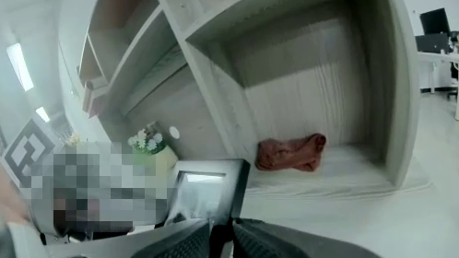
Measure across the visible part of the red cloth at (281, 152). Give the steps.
Physical span: about 13.0 cm
Opposite edges: (257, 152), (322, 152)
Apparent span = 322 - 257 = 65 px
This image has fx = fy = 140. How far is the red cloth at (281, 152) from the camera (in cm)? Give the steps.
Distance = focal length * physical span / apparent span = 140 * 13.0 / 65 = 28.0 cm
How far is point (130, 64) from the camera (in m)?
0.263
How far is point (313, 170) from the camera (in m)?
0.219
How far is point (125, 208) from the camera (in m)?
0.112
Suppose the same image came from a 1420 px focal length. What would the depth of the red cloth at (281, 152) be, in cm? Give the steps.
Distance = focal length * physical span / apparent span = 1420 * 13.0 / 65 = 284.0 cm
